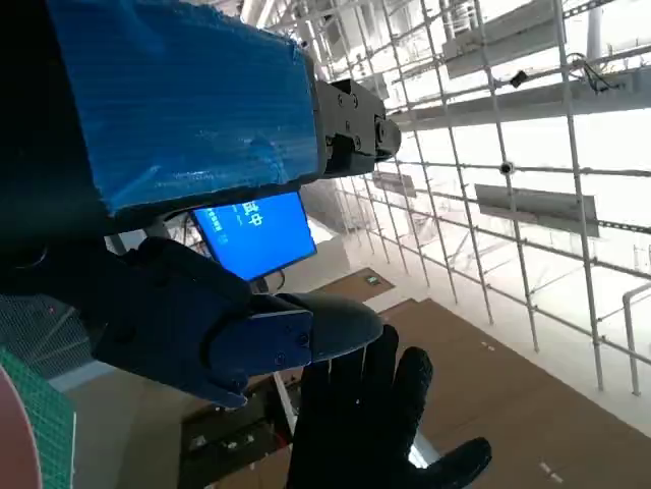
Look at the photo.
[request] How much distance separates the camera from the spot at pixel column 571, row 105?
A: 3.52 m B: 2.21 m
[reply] B
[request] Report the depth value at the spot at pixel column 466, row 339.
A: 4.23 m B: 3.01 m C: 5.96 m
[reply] B
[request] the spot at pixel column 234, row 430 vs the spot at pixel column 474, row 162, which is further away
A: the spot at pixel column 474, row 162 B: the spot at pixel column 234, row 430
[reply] A
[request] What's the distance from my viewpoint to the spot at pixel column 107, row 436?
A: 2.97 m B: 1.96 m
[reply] B
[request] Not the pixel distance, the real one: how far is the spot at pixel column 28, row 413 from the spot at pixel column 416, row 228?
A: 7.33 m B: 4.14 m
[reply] B
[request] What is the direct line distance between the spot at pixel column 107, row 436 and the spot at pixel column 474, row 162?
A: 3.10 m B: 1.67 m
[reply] A
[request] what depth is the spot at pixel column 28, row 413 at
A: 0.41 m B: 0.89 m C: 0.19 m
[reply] A
